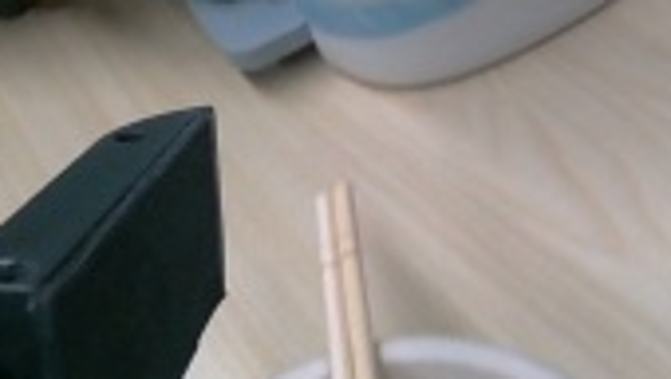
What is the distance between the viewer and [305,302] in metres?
0.289

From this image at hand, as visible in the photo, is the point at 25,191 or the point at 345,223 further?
the point at 25,191

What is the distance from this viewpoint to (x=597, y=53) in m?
0.324

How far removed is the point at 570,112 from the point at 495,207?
4.9 cm

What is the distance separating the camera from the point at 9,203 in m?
0.348

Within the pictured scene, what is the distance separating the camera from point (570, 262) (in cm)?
27.3

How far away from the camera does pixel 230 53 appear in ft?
1.091

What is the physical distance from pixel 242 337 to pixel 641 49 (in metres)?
0.181

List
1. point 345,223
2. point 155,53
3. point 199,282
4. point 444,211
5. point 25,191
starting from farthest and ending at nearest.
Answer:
point 155,53
point 25,191
point 444,211
point 345,223
point 199,282

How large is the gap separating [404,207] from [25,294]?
0.786 ft

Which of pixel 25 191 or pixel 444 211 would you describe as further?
pixel 25 191

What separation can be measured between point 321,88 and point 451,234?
0.090m

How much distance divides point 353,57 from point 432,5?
0.145 feet

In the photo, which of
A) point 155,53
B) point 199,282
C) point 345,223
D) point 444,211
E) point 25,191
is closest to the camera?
point 199,282

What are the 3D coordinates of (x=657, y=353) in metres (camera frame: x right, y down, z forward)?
(0.095, 0.048, 0.248)

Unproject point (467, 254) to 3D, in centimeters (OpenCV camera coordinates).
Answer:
(4.4, 2.1, 28.4)

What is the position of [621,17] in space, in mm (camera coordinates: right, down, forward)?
(116, -69, 332)

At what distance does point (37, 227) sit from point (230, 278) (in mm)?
227

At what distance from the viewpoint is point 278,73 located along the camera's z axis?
1.171 ft

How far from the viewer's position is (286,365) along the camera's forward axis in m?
0.278

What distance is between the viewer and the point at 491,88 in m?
0.325

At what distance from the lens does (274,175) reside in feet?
1.066
